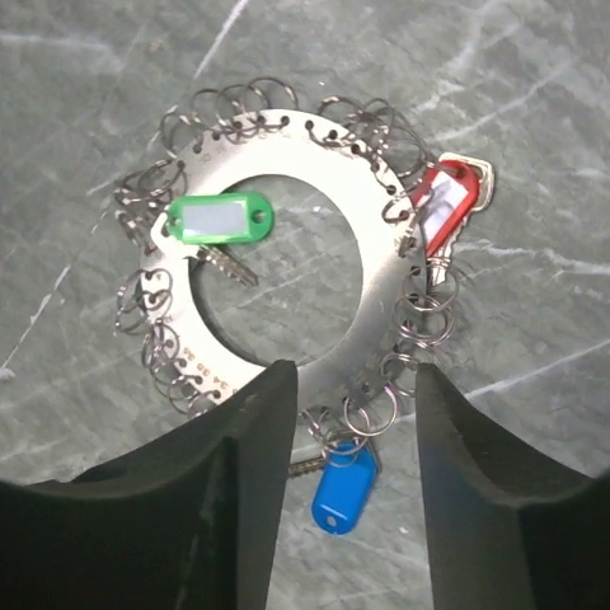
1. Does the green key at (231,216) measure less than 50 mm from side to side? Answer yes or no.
yes
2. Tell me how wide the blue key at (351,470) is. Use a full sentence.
Edge to edge, the blue key at (351,470) spans 23 mm.
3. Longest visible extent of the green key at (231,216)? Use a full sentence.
Measured along its longest side, the green key at (231,216) is about 49 mm.
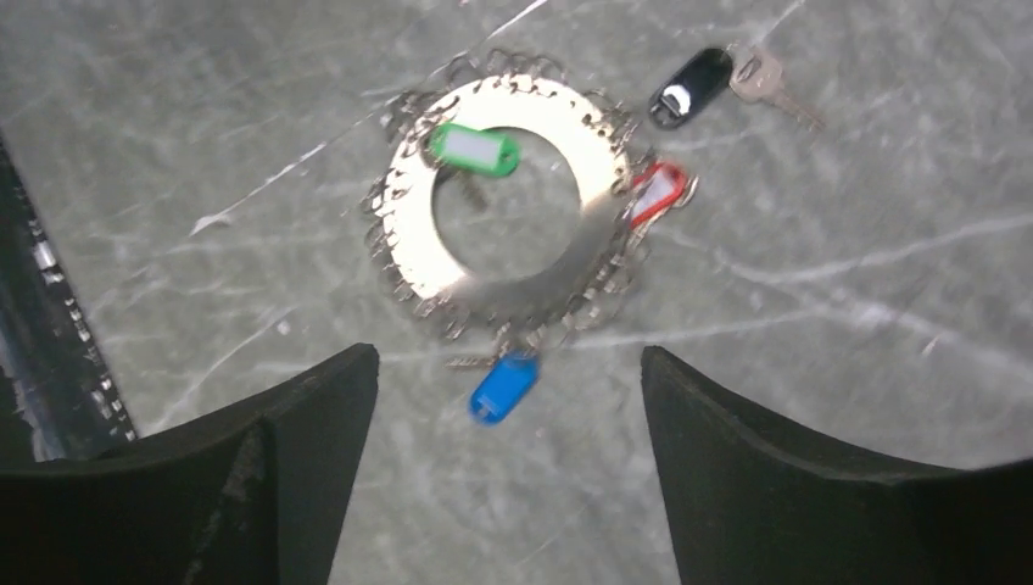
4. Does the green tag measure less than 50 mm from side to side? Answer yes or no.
yes
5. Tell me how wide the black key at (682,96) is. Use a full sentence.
Edge to edge, the black key at (682,96) spans 22 mm.
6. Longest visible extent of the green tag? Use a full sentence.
Measured along its longest side, the green tag is about 52 mm.
